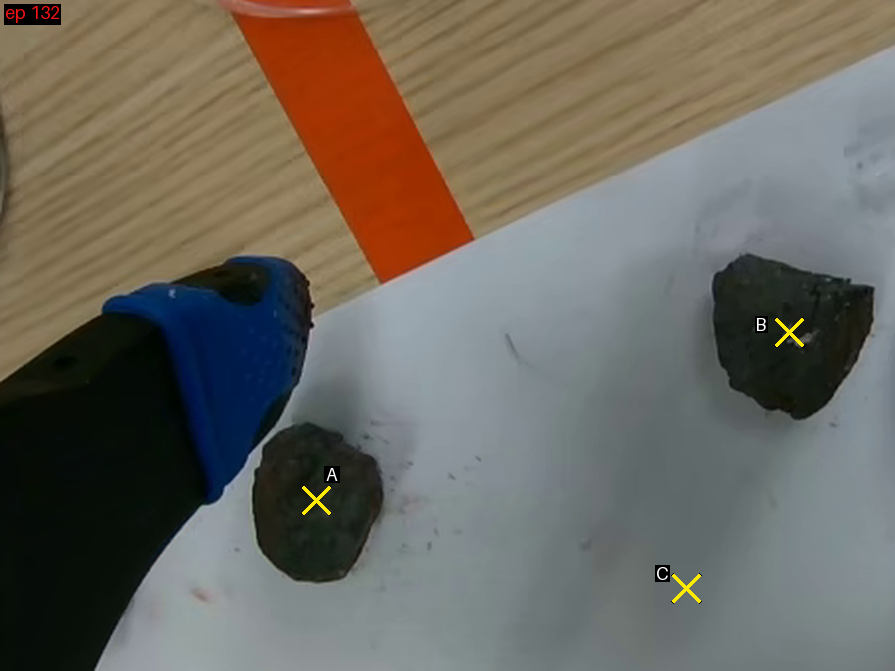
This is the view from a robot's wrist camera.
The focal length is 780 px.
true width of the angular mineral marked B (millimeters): 23
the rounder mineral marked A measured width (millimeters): 23
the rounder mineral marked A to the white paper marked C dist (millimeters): 73
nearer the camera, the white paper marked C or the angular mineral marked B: angular mineral
